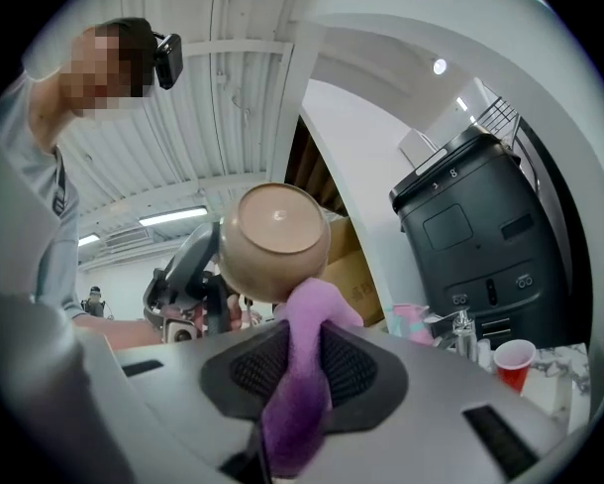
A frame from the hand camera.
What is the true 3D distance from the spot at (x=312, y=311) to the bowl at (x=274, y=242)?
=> 5.5 centimetres.
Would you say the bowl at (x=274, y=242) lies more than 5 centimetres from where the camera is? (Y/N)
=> Y.
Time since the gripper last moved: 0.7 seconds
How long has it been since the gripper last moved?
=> It has been 0.7 seconds since the gripper last moved.
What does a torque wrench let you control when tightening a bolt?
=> The amount of turning force
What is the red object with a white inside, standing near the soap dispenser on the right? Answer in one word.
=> Cup
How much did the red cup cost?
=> The photo can't show what the red cup cost.
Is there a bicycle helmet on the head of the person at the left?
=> No, the person is wearing a dark cap with a device attached, not a bicycle helmet.
